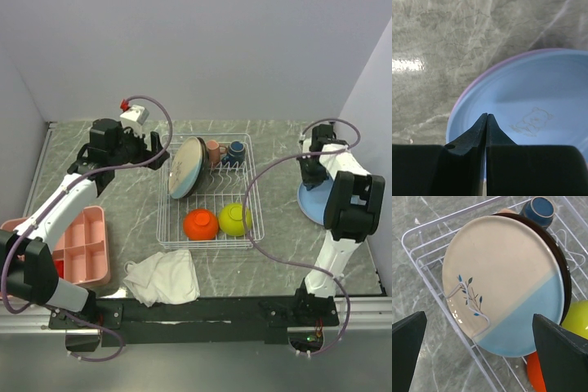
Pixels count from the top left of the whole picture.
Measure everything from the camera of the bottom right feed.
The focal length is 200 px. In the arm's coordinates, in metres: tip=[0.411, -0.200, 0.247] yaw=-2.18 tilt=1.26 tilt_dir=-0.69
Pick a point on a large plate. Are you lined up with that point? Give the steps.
Large plate: pixel (502, 288)
Going straight down, the gripper lands at: (456, 348)
Error right in the picture ≈ 0.052 m
Error up in the picture ≈ 0.072 m
Picture right, in the arm's axes = (cos(yaw), sin(yaw)) = (cos(-2.18), sin(-2.18)) = (-0.572, -0.820)
Picture up, in the arm's axes = (-sin(yaw), cos(yaw)) = (0.820, -0.572)
Move = error right * picture right + error up * picture up = 0.052 * (-0.572, -0.820) + 0.072 * (0.820, -0.572) = (0.029, -0.084) m
New position = tip + move = (0.411, -0.200) + (0.029, -0.084) = (0.440, -0.284) m
Distance to move = sqrt(0.029^2 + (-0.084)^2) = 0.089 m
Lined up (within 0.02 m)? 0.089 >= 0.02, so no
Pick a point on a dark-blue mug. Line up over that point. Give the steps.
Dark-blue mug: pixel (538, 210)
Going straight down, the gripper lands at: (456, 348)
Error right in the picture ≈ 0.127 m
Error up in the picture ≈ 0.237 m
Picture right, in the arm's axes = (cos(yaw), sin(yaw)) = (cos(-2.18), sin(-2.18)) = (-0.572, -0.820)
Picture up, in the arm's axes = (-sin(yaw), cos(yaw)) = (0.820, -0.572)
Move = error right * picture right + error up * picture up = 0.127 * (-0.572, -0.820) + 0.237 * (0.820, -0.572) = (0.122, -0.240) m
New position = tip + move = (0.411, -0.200) + (0.122, -0.240) = (0.533, -0.440) m
Distance to move = sqrt(0.122^2 + (-0.240)^2) = 0.269 m
Lined up to begin with (within 0.02 m)? 0.269 >= 0.02, so no
